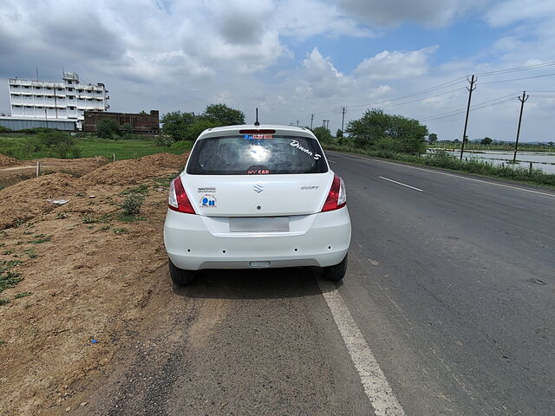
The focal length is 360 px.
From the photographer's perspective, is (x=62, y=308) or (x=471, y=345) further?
(x=62, y=308)

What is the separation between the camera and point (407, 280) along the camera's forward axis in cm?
417

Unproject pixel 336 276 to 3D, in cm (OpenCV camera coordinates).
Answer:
(65, 74, 396)

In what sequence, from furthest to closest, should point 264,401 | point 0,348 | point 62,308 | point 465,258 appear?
point 465,258 > point 62,308 > point 0,348 > point 264,401

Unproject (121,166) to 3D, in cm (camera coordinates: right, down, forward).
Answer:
(-641, -170, 1495)

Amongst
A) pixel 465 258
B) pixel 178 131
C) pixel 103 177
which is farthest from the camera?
pixel 178 131

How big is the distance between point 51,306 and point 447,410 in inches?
133

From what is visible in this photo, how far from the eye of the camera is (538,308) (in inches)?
139

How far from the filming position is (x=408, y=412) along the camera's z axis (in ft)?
7.06

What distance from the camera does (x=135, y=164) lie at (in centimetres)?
1659

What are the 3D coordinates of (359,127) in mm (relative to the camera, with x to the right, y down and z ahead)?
(14770, -14457, 65438)

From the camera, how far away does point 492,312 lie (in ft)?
11.2

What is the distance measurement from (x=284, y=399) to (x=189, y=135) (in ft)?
166

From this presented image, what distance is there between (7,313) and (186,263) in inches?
62.8

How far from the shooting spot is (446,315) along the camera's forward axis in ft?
11.0

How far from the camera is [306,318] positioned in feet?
10.7

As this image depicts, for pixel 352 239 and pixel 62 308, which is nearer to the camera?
pixel 62 308

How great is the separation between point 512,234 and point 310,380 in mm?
5526

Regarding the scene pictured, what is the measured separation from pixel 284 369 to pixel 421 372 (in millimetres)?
957

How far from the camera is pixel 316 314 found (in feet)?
11.0

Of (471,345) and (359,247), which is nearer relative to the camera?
(471,345)

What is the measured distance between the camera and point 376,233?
6273mm

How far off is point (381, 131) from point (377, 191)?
2201 inches
